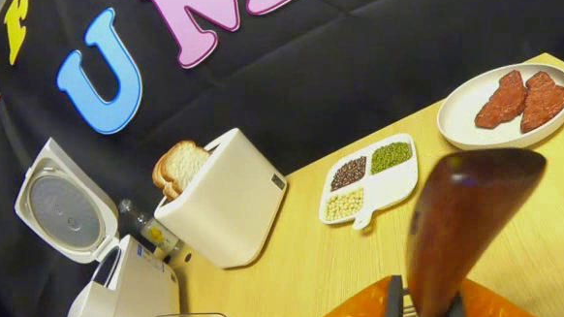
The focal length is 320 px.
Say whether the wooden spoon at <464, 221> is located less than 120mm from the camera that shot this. yes
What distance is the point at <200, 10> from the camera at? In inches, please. The depth is 23.6in.
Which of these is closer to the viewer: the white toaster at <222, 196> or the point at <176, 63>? Closer: the white toaster at <222, 196>
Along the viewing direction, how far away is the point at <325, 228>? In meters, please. Looks like 0.421m.
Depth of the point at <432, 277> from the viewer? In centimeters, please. I'd estimate 8.6cm.
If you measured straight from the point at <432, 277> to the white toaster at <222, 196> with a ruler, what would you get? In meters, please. Around 0.415m, point to point.
